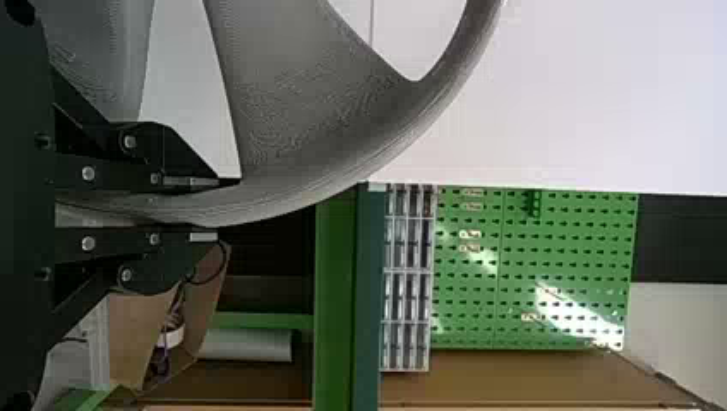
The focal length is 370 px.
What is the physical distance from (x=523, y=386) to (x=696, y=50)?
1.059m

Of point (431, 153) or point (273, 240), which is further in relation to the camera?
point (273, 240)

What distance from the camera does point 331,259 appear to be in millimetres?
550

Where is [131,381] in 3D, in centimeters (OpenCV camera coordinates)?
(-47.0, 34.6, 73.5)

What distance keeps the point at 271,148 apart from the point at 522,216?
4.277 ft

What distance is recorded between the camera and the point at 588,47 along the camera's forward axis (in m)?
0.405

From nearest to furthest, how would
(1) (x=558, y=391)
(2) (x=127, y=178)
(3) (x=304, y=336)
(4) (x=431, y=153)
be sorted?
(2) (x=127, y=178)
(4) (x=431, y=153)
(1) (x=558, y=391)
(3) (x=304, y=336)

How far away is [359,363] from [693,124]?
47.1cm

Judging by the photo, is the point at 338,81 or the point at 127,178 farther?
the point at 338,81

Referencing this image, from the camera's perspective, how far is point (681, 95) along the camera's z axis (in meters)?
0.412

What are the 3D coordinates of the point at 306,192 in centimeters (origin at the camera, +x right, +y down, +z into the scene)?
(-2.2, -0.6, 13.8)

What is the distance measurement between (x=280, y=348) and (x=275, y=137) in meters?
1.172

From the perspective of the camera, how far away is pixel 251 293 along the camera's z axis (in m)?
1.322

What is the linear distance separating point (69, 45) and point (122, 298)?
0.736 m

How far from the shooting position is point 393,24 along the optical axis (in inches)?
15.68

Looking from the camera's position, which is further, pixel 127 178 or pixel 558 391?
pixel 558 391

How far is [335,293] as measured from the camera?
551mm

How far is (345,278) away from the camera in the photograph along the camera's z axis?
0.548 m

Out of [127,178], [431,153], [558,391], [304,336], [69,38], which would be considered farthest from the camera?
[304,336]

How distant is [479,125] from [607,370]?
1306 millimetres

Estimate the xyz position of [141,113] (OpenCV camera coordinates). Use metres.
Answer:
(-0.243, -0.103, 0.398)

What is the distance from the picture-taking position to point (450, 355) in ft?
4.360

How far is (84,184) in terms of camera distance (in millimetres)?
96
